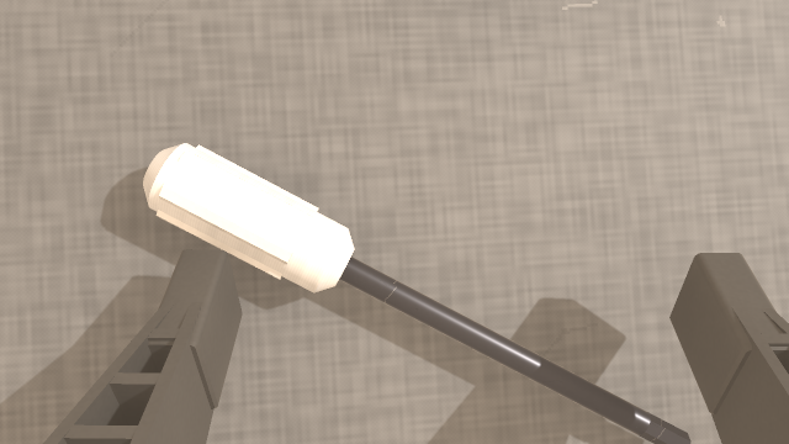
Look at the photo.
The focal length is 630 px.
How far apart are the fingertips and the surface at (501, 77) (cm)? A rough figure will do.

5 cm

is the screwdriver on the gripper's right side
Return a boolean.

False

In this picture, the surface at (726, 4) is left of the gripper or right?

Right

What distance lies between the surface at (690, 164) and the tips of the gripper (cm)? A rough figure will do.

6 cm

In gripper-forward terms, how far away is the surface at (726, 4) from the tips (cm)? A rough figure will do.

6 cm

